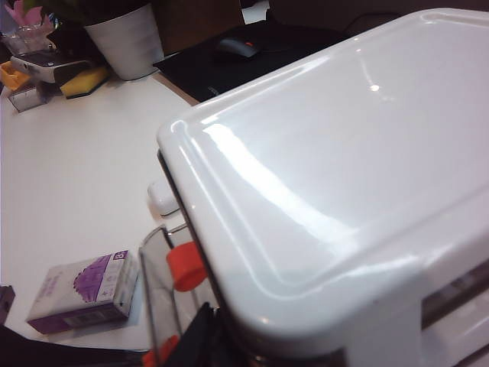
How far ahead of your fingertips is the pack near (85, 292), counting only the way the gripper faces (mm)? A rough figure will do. 122
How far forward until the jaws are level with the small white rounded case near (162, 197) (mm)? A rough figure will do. 239
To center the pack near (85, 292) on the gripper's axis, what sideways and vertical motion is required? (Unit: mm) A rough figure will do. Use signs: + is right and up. -121, -133
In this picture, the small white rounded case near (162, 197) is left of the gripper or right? left
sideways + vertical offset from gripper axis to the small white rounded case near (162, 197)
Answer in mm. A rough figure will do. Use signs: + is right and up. -87, -123
